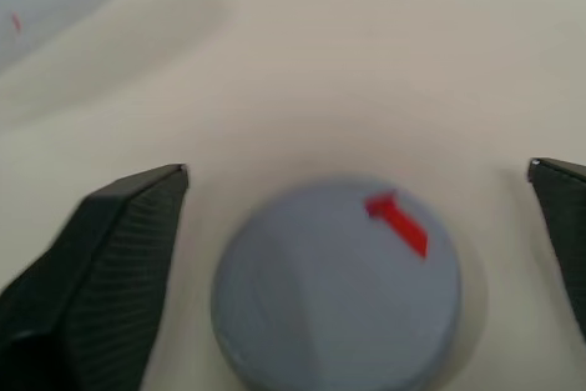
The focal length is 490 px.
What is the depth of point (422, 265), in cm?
8.4
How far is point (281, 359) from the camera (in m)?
0.074
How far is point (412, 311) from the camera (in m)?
0.079
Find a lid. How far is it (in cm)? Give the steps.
Location: (338, 299)
Edges: (211, 299), (460, 299)
Span in the image = 460 - 211 = 249 px
Real span ≈ 4.1 cm
Distance from the camera = focal length · real span / span in the image = 490 · 4.1 / 249 = 8.1 cm
